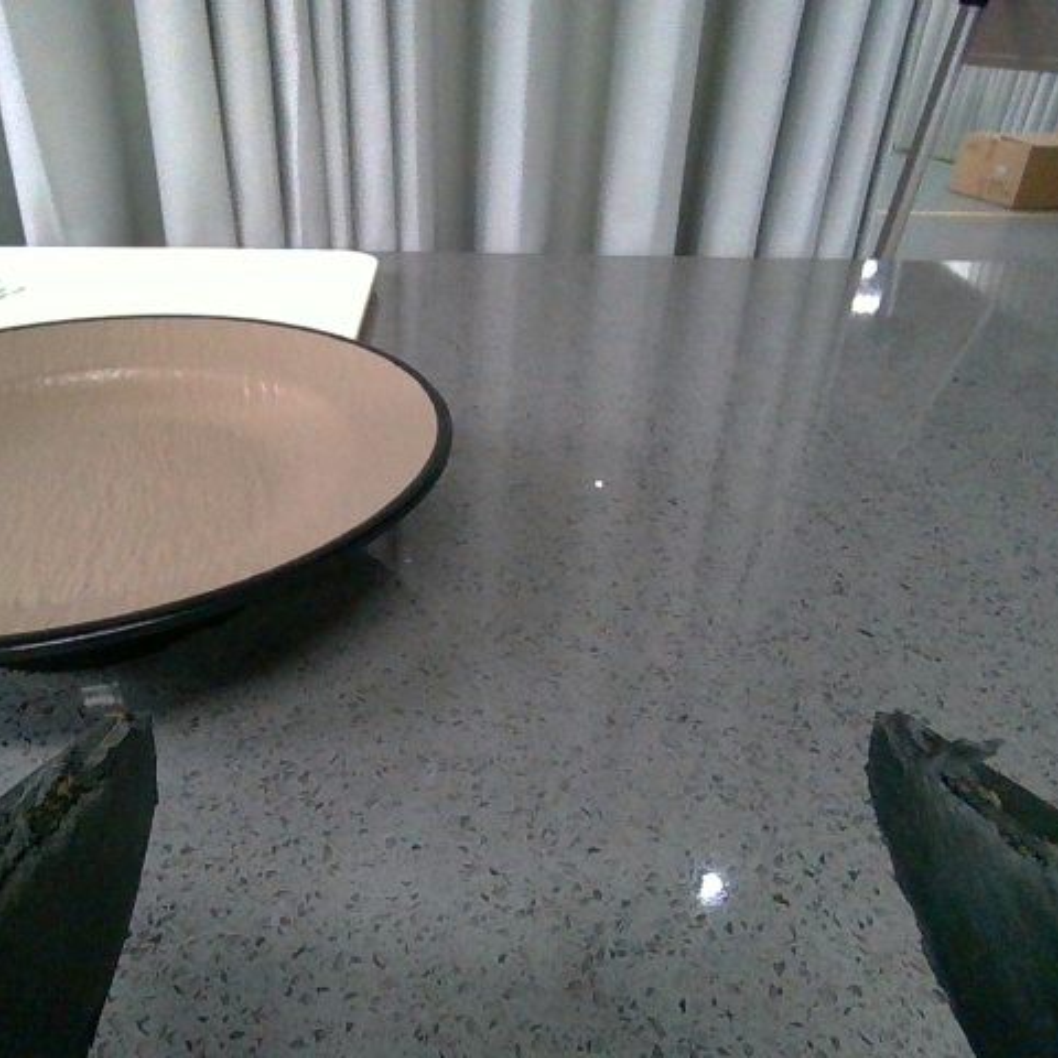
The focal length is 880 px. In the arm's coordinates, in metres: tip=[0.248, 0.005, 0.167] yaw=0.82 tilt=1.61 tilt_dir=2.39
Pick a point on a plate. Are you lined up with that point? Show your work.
Plate: pixel (16, 494)
Where the gripper would land if lowered straight down: below the image
Offset right in the image ~ -0.145 m
Offset up in the image ~ 0.186 m
Image right, in the arm's axes = (cos(yaw), sin(yaw)) = (cos(0.82), sin(0.82)) = (0.682, 0.731)
Image up, in the arm's axes = (-sin(yaw), cos(yaw)) = (-0.731, 0.682)
Move = offset right * image right + offset up * image up = -0.145 * (0.682, 0.731) + 0.186 * (-0.731, 0.682) = (-0.235, 0.021) m
New position = tip + move = (0.248, 0.005) + (-0.235, 0.021) = (0.013, 0.026) m
Distance to move = sqrt((-0.235)**2 + 0.021**2) = 0.236 m
Lined up (within 0.02 m)? 0.236 >= 0.02, so no
